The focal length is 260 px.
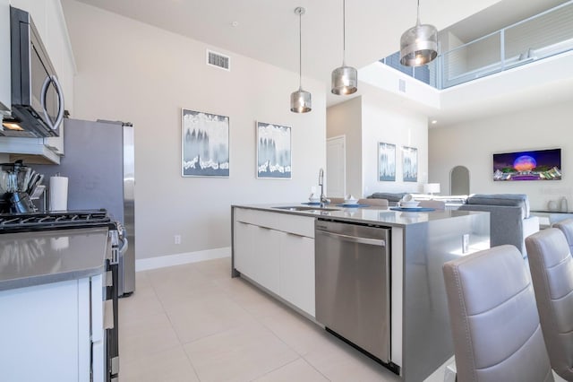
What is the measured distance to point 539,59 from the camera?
5.34 m

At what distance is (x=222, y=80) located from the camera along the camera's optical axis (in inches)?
168

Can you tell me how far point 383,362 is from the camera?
5.20ft

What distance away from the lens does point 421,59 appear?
2.43 m

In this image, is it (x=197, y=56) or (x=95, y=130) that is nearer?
(x=95, y=130)

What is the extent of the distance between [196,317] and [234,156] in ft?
8.75

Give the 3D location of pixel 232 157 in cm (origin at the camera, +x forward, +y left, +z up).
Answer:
(435, 89, 55)

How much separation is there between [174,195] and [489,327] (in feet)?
12.6

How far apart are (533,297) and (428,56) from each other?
7.36 ft

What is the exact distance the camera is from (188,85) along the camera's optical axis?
394 centimetres

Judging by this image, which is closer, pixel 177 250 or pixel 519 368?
pixel 519 368

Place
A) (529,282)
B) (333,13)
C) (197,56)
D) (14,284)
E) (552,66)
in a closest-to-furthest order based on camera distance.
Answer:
(14,284), (529,282), (333,13), (197,56), (552,66)

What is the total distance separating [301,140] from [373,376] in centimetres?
423

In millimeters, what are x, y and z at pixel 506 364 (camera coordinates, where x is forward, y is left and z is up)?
(640, -532, -419)

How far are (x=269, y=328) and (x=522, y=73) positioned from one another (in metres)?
7.09

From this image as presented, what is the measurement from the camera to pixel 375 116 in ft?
21.3

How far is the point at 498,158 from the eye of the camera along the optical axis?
744cm

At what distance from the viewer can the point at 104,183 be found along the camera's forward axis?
2.58 meters

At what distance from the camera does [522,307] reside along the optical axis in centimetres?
73

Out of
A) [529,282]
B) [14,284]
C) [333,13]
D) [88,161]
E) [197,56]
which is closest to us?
[14,284]

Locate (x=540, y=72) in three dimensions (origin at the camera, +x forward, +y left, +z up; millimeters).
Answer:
(5324, -5110, 2388)

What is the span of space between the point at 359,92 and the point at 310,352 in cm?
556

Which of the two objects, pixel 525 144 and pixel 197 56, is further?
pixel 525 144
